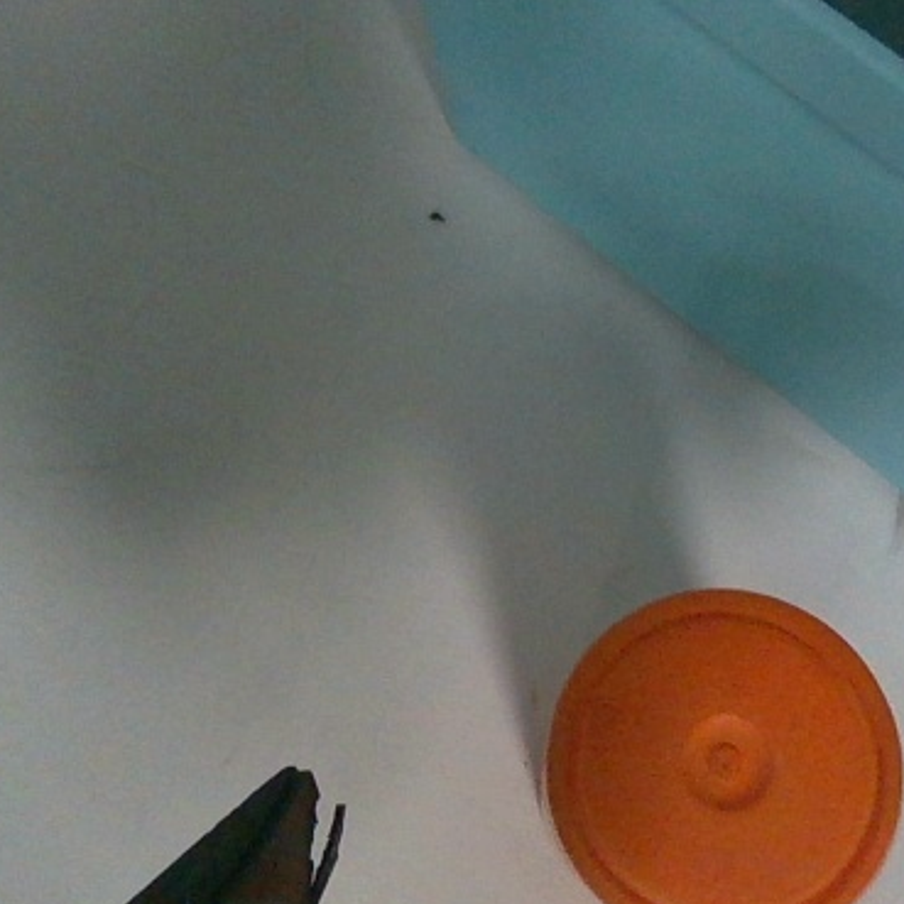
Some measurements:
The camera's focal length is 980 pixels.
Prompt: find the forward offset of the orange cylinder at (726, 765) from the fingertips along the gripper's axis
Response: 1.7 centimetres

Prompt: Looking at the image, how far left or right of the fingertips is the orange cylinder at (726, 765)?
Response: right: 0.9 centimetres

